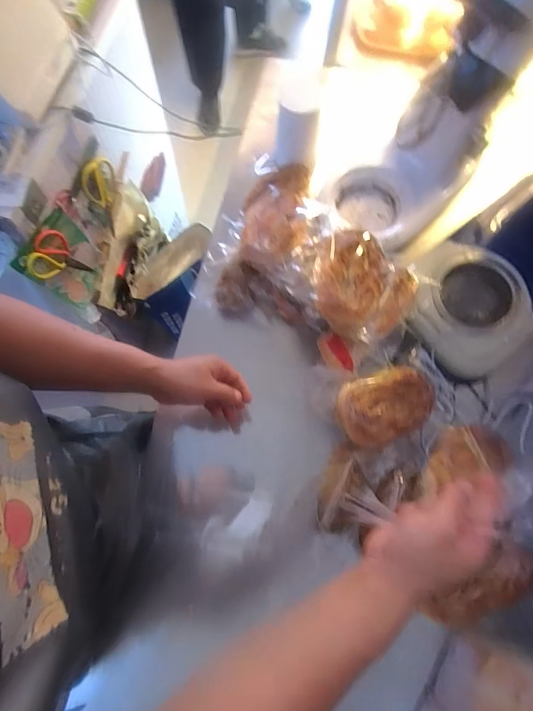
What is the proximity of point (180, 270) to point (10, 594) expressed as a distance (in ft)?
3.631

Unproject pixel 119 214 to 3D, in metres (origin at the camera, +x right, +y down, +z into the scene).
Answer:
(-0.394, -0.366, 1.053)

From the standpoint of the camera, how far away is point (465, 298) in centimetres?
69.4

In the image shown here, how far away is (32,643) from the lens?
25.9cm

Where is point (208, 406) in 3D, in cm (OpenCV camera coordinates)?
(-8.6, 7.5, 56.4)

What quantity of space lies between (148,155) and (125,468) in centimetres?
95.8

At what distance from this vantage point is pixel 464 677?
0.511 m

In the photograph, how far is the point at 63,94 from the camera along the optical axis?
784mm

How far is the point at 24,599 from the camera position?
0.883 feet

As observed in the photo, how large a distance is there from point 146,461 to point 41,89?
0.739 meters

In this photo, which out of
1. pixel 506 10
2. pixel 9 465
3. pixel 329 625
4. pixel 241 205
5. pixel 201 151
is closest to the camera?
pixel 9 465

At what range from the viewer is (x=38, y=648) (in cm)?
25.8

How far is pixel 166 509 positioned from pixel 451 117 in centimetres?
75.5

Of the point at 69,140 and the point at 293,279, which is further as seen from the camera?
the point at 69,140

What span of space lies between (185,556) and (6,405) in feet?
1.282

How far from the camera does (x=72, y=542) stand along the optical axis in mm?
343

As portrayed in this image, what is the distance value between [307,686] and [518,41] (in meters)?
0.836

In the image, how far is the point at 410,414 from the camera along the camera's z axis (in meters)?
0.627

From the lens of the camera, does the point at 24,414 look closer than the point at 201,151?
Yes

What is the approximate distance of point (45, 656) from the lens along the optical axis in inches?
10.29

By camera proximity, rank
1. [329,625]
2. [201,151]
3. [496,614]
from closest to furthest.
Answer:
[329,625], [496,614], [201,151]

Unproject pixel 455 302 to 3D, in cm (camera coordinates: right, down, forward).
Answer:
(30.3, -8.4, 69.5)

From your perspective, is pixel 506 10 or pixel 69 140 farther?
pixel 69 140
